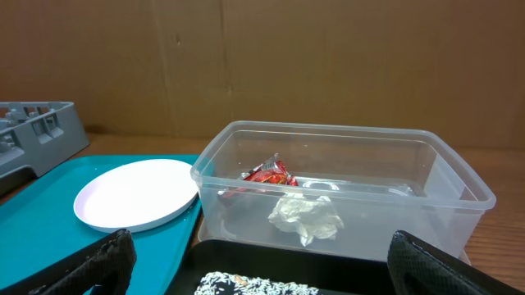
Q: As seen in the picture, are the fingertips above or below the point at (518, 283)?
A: above
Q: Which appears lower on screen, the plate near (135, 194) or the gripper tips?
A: the gripper tips
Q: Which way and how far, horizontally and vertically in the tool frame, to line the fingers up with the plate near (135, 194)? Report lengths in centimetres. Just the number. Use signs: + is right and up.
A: (-20.4, -17.9)
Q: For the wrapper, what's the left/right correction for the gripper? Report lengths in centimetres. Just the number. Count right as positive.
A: 0.9
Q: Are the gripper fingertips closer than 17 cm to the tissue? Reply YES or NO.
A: NO
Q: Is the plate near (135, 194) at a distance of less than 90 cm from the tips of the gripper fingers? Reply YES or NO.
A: YES
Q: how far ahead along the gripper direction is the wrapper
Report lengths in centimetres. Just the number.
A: 29.0
